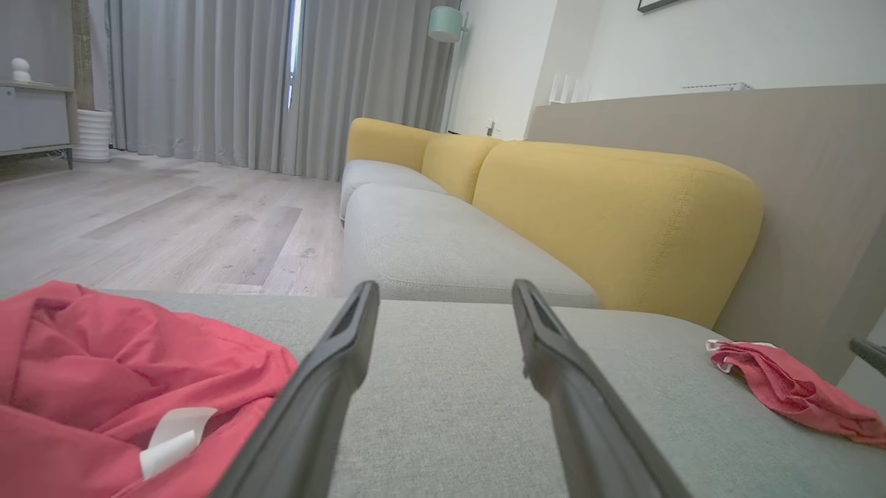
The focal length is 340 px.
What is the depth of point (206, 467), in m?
0.18
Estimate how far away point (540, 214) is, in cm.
115.1
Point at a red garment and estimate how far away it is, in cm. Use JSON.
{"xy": [112, 360], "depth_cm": 18.7}
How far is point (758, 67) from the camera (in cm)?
105.6
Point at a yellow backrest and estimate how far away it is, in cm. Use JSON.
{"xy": [644, 216], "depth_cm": 76.5}
